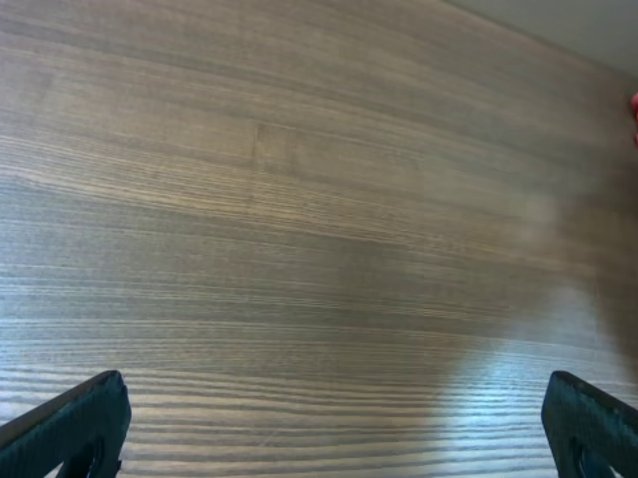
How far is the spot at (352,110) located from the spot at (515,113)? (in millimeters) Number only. 241
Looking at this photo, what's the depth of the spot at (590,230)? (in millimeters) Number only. 508
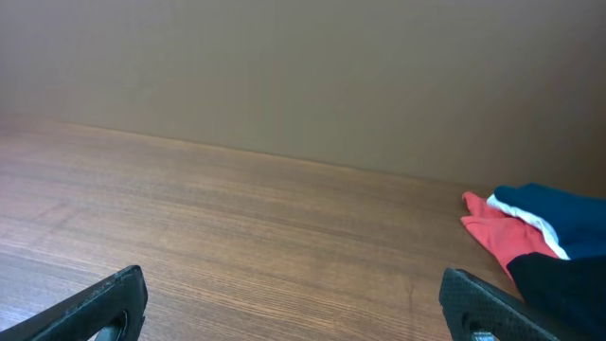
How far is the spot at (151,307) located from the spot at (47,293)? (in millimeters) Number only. 106
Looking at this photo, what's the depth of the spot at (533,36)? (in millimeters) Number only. 465
